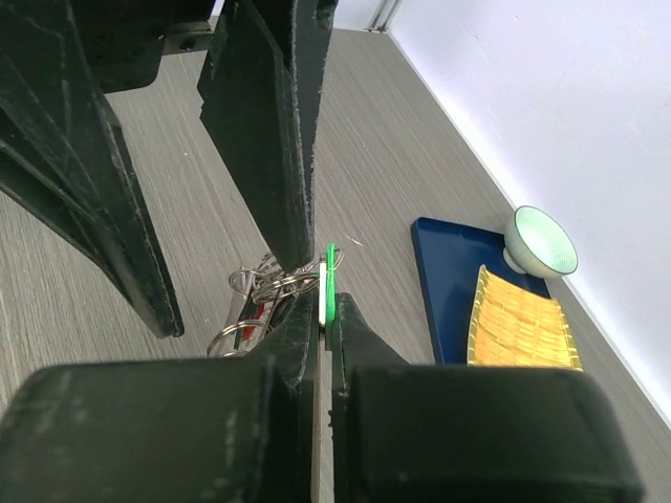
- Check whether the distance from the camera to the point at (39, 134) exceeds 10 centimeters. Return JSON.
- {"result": false}
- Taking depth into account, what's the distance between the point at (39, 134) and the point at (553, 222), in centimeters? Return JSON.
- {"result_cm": 64.0}
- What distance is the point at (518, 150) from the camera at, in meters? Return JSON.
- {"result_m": 0.685}
